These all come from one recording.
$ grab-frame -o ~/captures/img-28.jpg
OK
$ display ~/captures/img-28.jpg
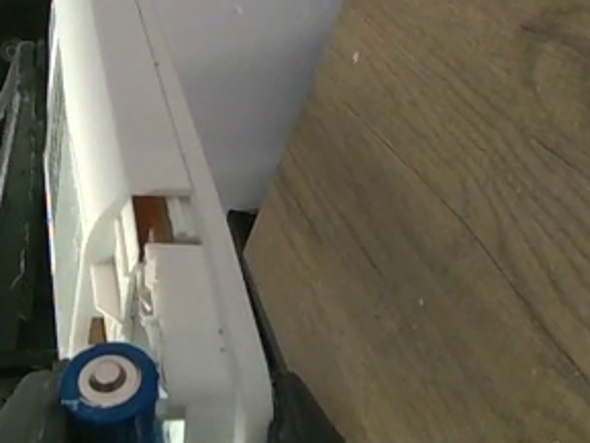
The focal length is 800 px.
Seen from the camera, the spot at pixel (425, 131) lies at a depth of 45.9 cm.
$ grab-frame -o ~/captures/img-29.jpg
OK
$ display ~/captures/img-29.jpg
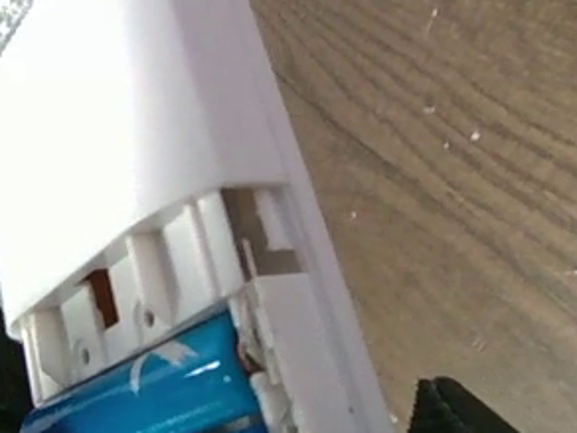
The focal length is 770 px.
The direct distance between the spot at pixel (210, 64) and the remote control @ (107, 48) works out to 1.3 cm.
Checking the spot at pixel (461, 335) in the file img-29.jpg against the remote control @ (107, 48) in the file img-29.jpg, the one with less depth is the remote control @ (107, 48) in the file img-29.jpg.
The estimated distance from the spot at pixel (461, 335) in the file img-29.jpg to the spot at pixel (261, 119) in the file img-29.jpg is 26.6 cm.
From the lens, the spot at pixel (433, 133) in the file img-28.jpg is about 45.2 cm away.
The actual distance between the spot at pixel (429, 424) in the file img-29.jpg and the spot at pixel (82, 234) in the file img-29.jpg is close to 4.5 cm.
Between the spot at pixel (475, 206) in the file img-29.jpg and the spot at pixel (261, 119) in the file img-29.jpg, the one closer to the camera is the spot at pixel (261, 119) in the file img-29.jpg.
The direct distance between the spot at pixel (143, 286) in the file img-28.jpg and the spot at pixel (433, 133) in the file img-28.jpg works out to 37.0 cm.
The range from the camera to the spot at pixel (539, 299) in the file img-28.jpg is 36.2 cm.
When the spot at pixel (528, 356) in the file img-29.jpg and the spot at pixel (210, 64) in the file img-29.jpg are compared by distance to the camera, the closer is the spot at pixel (210, 64) in the file img-29.jpg.
